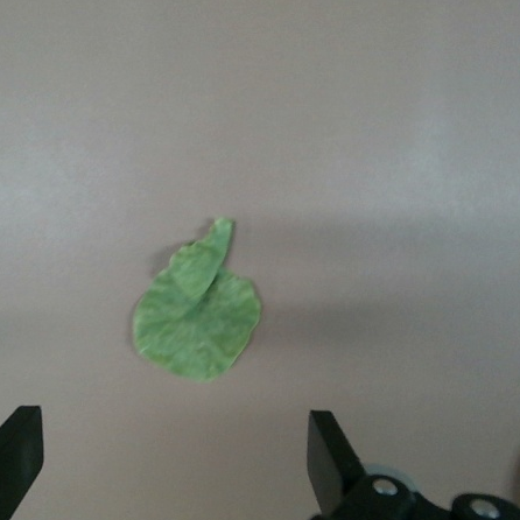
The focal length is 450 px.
How far does the leaf @ [196, 315] lie from the point of view of this shot in inches? Roughly is fine. 16
